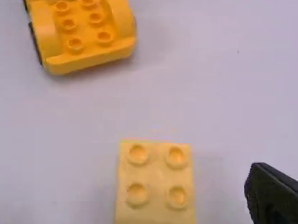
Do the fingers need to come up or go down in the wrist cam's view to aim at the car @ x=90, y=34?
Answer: up
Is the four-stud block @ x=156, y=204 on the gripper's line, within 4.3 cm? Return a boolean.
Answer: true
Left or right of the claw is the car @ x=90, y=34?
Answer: left
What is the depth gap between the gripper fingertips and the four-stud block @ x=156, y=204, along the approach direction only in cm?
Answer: 0.7
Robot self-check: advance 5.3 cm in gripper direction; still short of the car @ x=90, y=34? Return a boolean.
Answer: true
